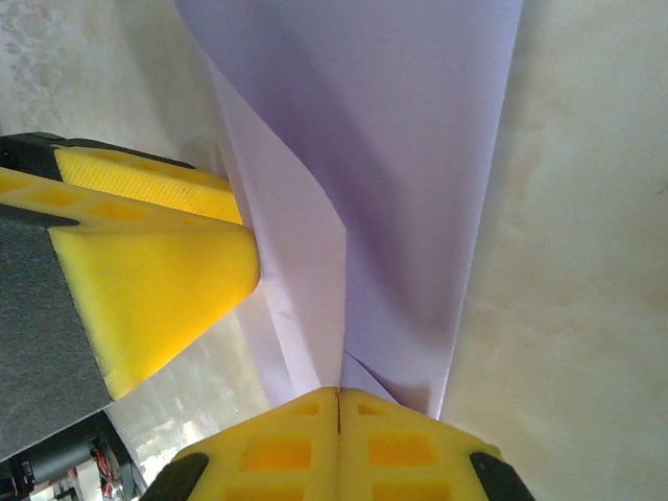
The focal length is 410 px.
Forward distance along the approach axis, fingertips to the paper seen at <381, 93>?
20 millimeters

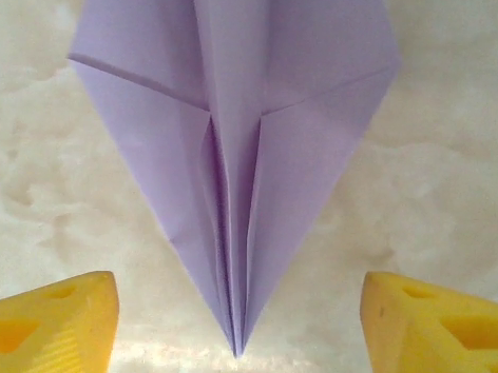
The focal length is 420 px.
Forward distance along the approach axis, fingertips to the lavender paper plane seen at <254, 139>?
77 millimeters

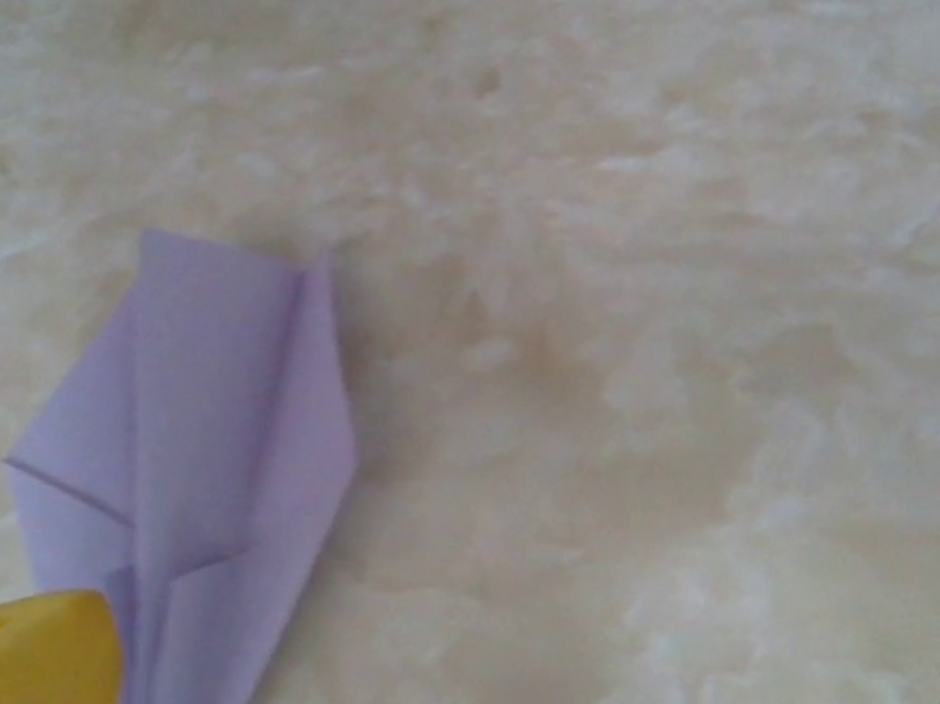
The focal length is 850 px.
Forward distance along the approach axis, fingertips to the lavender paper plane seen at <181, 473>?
144 millimeters

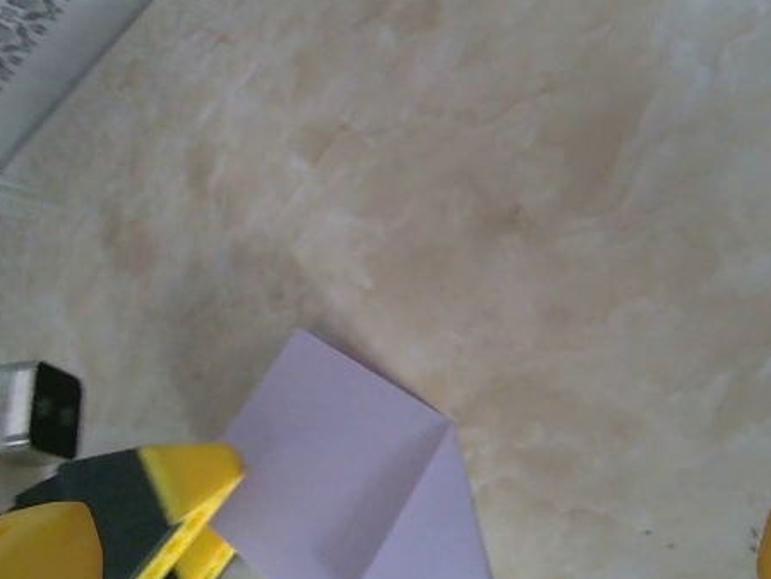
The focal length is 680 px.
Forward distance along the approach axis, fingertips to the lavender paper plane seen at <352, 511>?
140 millimeters

